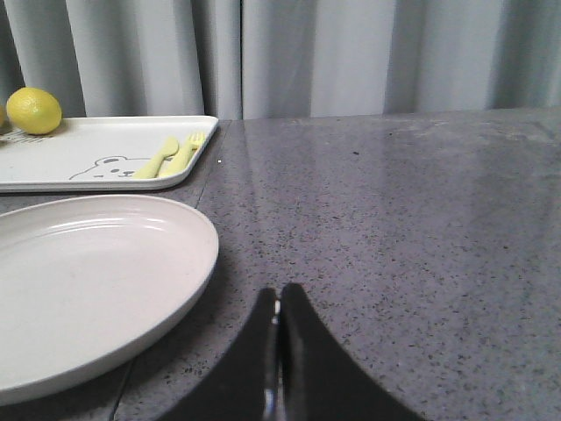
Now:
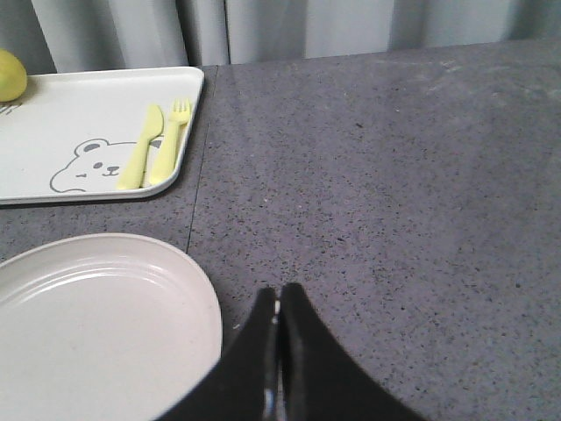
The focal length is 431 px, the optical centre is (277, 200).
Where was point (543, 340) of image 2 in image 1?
[534, 280]
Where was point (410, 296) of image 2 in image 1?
[402, 250]
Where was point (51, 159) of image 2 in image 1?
[73, 166]
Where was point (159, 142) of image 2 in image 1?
[172, 158]
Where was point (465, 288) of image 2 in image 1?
[455, 247]
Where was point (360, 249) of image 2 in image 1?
[355, 222]
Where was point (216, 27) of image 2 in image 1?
[232, 87]
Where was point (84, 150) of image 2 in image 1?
[104, 162]
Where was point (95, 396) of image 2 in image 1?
[88, 309]
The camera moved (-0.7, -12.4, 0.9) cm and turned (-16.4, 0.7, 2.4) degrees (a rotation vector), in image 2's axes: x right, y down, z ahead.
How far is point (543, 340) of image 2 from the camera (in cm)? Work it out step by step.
In image 1: (534, 280)
Lens distortion: small
Corrected for the turn = (534, 280) rotated by (16.4, -0.7, -2.4) degrees = (525, 145)
Disparity in y = 145 − 340 = -195 px
Pixels from centre = 145 − 200 = -55 px
Depth = (focal length × move down − pixels from centre × move ahead) ÷ disparity = (431 × (-12.4) − (-55) × 0.9) ÷ (-195) = (-5344.4 − (-49.5)) ÷ (-195) = -5294.9 ÷ (-195) = 27.2 cm
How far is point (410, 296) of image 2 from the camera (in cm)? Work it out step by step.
In image 1: (402, 250)
Lens distortion: small
Corrected for the turn = (402, 250) rotated by (16.4, -0.7, -2.4) degrees = (397, 121)
Disparity in y = 121 − 296 = -175 px
Pixels from centre = 121 − 200 = -79 px
Depth = (focal length × move down − pixels from centre × move ahead) ÷ disparity = (431 × (-12.4) − (-79) × 0.9) ÷ (-175) = (-5344.4 − (-71.1)) ÷ (-175) = -5273.3 ÷ (-175) = 30.1 cm
